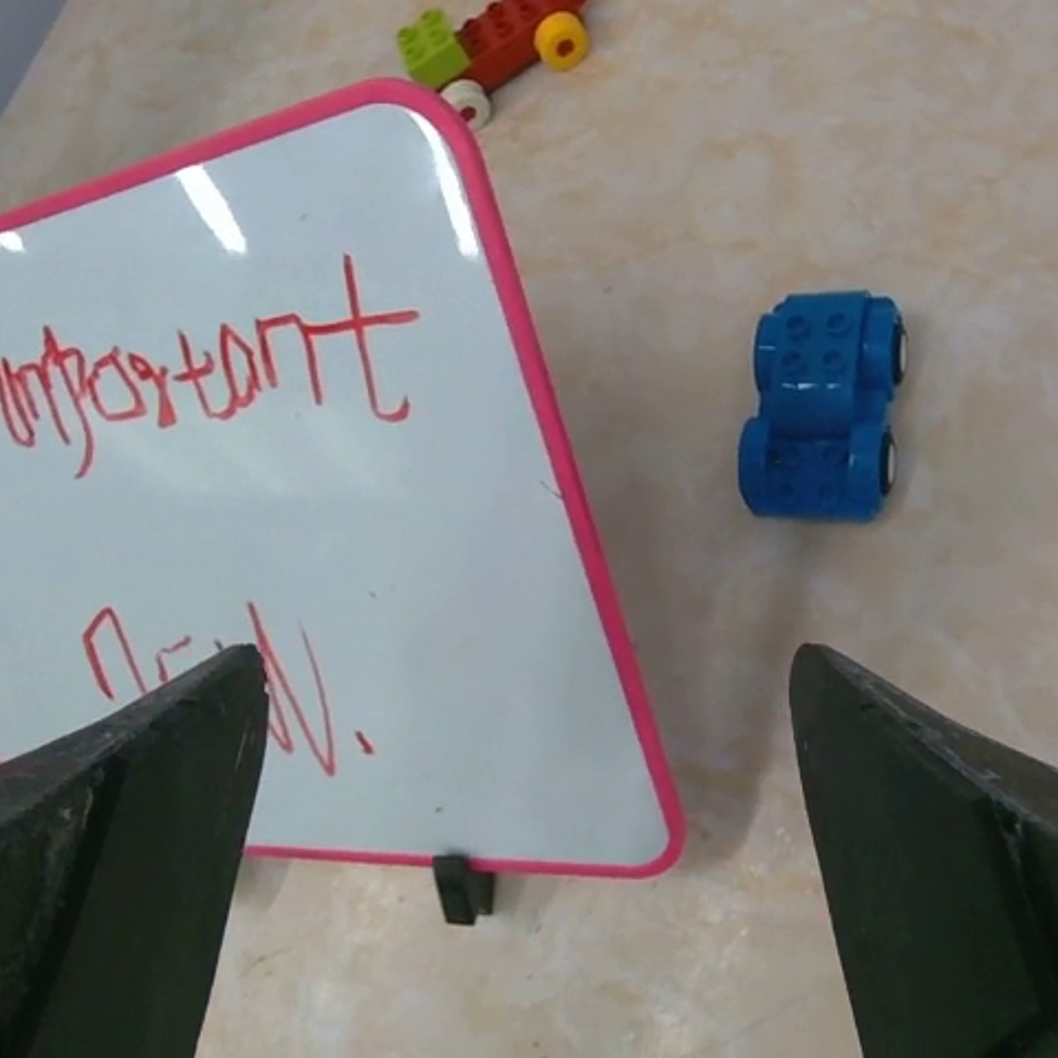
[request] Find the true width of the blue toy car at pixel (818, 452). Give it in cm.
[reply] 5.2 cm
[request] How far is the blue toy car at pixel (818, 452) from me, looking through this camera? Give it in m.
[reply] 0.379 m
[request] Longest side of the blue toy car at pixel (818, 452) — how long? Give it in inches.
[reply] 3.5 in
